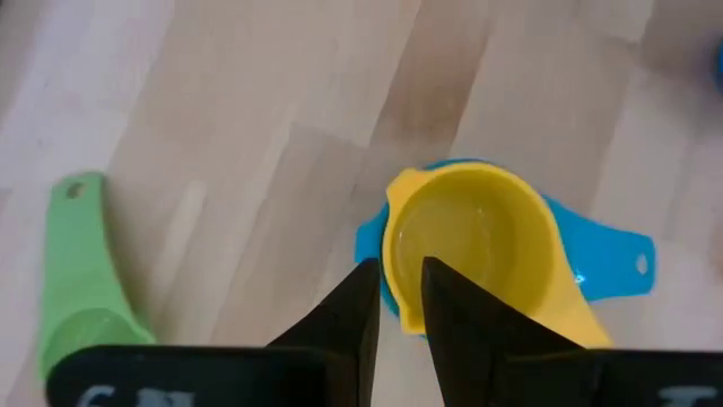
To aim the arm at the green scoop at [78, 282], jog it 15.9 centimetres to the left and 4.5 centimetres down.
The forward offset of the green scoop at [78, 282] from the gripper's fingertips along the approach axis is 6.7 centimetres.
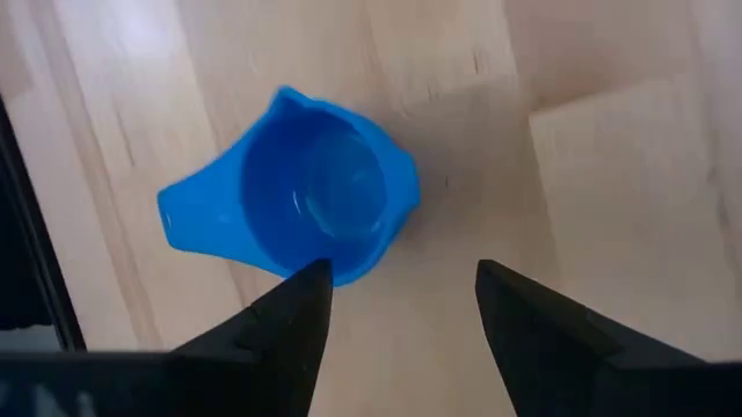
To aim the arm at the blue cup at [313, 198], jog it 3.3 centimetres to the left and 0.7 centimetres up.
The forward offset of the blue cup at [313, 198] from the gripper's fingertips along the approach axis is 4.6 centimetres.
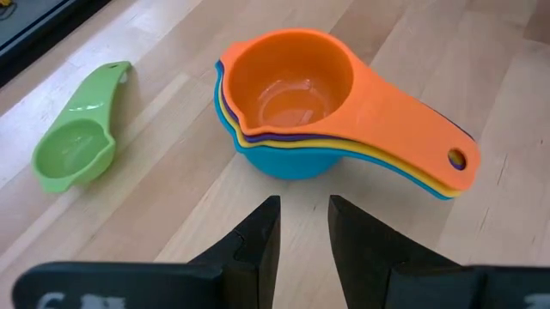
The forward offset of the green cup at [77, 141] from the gripper's fingertips along the approach axis is 10.3 centimetres.
